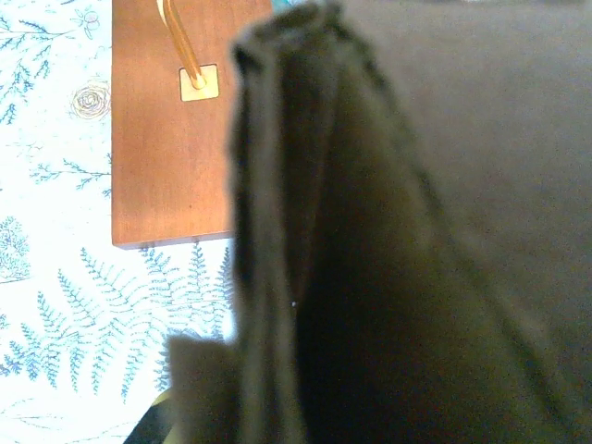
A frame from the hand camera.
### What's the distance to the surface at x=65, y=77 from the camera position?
The surface at x=65, y=77 sits 10.5 in from the camera.

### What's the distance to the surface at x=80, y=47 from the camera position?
The surface at x=80, y=47 sits 10.7 in from the camera.

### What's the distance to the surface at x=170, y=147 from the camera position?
The surface at x=170, y=147 sits 9.1 in from the camera.

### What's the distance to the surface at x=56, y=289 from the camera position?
The surface at x=56, y=289 sits 9.1 in from the camera.

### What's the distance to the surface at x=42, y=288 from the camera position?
The surface at x=42, y=288 sits 9.1 in from the camera.

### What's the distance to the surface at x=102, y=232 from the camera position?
The surface at x=102, y=232 sits 9.4 in from the camera.

